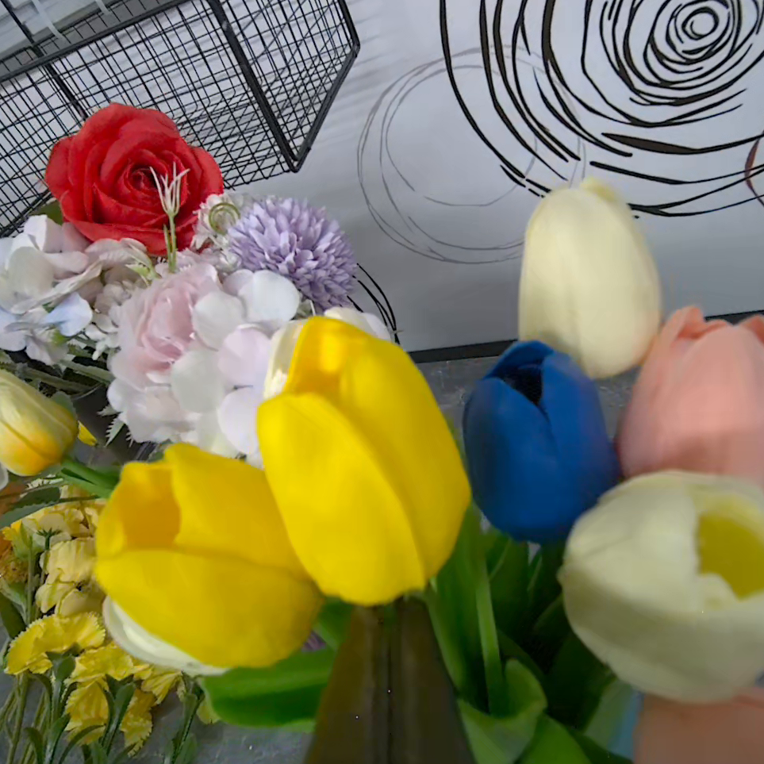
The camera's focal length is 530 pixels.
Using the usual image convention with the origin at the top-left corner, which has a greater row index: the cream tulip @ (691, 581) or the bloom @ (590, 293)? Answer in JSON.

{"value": "the cream tulip"}

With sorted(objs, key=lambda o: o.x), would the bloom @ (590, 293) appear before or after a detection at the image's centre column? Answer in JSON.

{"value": "after"}

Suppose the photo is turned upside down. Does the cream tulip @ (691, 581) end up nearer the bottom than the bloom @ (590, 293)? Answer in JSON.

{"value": "no"}

